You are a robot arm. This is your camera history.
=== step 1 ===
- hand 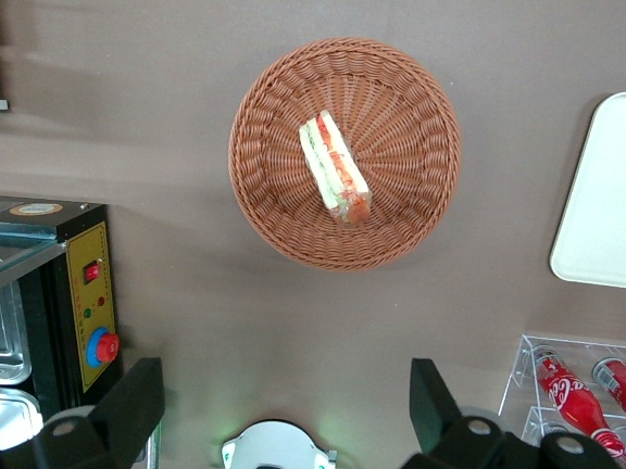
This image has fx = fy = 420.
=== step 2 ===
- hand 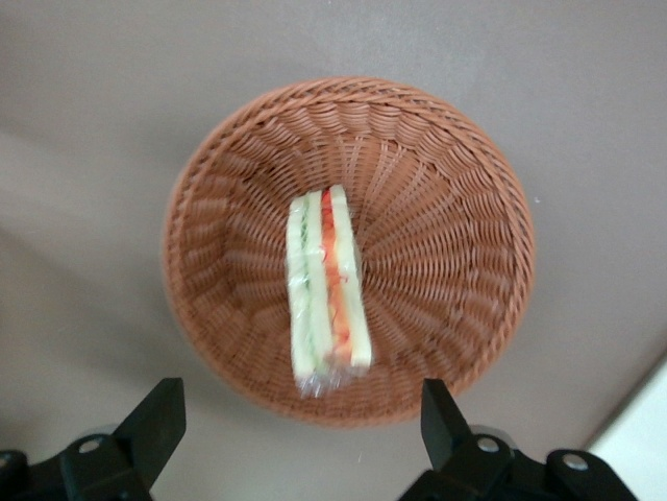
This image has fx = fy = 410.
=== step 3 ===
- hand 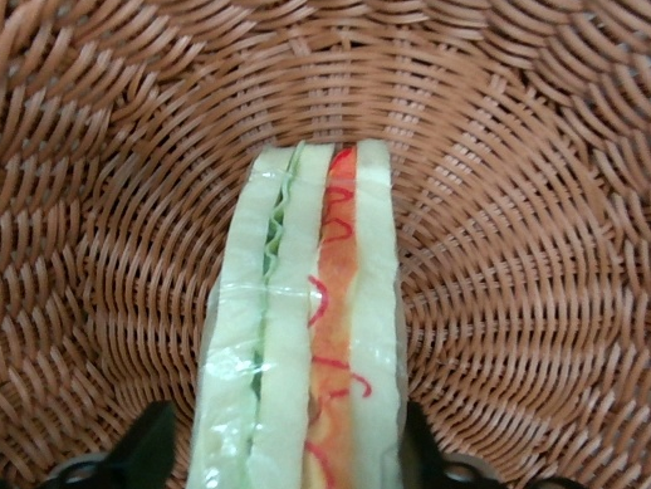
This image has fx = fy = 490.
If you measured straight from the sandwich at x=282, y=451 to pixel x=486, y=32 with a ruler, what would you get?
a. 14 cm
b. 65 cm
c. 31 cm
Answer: a
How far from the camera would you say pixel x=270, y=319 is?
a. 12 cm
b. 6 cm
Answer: a
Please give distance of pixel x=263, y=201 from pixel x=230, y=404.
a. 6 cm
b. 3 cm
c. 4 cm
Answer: a
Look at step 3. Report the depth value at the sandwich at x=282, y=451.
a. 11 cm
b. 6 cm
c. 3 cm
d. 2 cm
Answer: a
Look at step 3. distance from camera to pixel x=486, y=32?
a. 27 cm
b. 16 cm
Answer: b
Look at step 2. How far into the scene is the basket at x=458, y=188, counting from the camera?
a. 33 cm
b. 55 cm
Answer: a
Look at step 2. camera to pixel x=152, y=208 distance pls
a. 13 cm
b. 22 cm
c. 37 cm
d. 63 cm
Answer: c
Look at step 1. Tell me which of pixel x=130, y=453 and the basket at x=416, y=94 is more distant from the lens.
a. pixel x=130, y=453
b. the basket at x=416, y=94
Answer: b
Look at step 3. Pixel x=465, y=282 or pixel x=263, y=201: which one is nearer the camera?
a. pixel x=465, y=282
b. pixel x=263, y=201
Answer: b
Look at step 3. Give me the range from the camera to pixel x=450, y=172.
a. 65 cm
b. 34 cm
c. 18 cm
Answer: c
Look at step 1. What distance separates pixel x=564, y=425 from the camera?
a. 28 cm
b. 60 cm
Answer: b
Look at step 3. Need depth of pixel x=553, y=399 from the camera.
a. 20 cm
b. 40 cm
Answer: a
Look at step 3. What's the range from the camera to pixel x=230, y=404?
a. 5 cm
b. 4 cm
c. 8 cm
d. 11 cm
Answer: d
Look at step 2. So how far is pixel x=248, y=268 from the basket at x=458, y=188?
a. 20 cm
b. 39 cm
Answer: a
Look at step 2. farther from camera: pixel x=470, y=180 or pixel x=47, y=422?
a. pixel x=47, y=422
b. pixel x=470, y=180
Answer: a
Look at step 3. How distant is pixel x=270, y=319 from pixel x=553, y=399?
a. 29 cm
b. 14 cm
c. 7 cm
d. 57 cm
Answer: b
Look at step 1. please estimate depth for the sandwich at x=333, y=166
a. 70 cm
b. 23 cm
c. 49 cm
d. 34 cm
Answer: c
